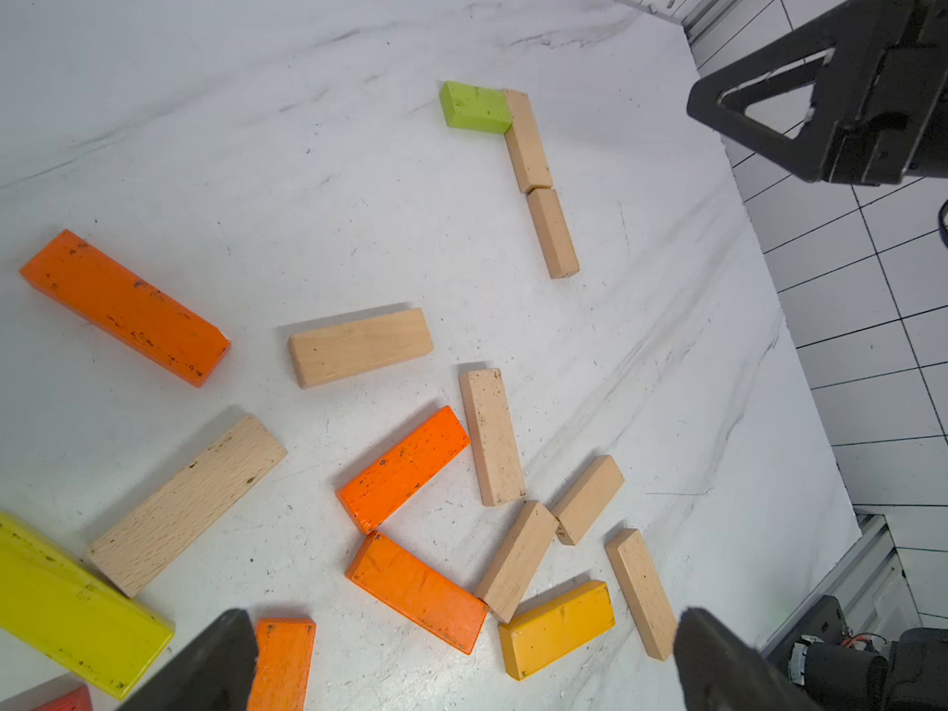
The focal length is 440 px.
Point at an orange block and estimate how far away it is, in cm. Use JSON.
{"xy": [75, 273], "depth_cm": 21.3}
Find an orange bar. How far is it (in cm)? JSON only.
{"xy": [404, 468], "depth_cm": 27.2}
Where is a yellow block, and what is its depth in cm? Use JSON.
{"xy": [5, 571], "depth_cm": 18.0}
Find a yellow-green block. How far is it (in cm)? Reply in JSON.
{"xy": [474, 107], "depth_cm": 36.6}
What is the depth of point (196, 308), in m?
0.25
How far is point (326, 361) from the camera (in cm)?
26.3
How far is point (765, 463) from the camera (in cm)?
48.6
